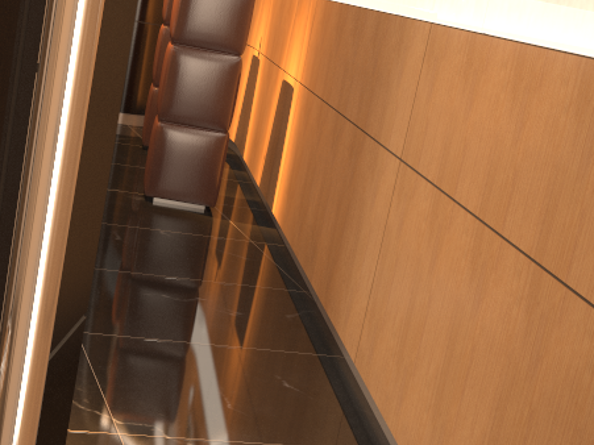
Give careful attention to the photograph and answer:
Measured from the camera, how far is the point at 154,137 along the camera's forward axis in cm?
741

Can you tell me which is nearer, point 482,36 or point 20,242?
point 20,242

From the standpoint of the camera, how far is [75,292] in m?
1.67

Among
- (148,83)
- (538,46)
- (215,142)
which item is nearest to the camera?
(538,46)

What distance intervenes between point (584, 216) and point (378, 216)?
195cm

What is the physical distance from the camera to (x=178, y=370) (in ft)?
14.6

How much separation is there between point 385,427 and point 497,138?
4.27 ft

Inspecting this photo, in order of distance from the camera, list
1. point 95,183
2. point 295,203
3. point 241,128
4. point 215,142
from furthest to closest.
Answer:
point 241,128 > point 215,142 > point 295,203 > point 95,183

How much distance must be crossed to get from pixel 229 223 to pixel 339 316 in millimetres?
2416

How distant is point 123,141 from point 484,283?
6767 millimetres

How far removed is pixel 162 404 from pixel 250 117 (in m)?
5.52

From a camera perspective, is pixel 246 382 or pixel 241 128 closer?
pixel 246 382

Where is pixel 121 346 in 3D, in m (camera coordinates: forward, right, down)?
(4.57, -0.69, 0.49)

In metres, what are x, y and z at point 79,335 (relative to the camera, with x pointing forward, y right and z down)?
(1.77, -0.33, 0.17)

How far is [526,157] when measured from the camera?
3167mm

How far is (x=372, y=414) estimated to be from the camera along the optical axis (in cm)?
441

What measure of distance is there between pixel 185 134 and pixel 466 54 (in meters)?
3.76

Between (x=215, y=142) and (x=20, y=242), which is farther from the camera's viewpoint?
(x=215, y=142)

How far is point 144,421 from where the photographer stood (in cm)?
386

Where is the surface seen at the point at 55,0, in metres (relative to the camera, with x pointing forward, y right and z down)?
(0.54, -0.11, -0.10)

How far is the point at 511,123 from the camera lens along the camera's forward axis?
333 cm

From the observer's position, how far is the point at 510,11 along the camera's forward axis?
353cm

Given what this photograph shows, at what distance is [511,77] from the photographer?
3.40 metres
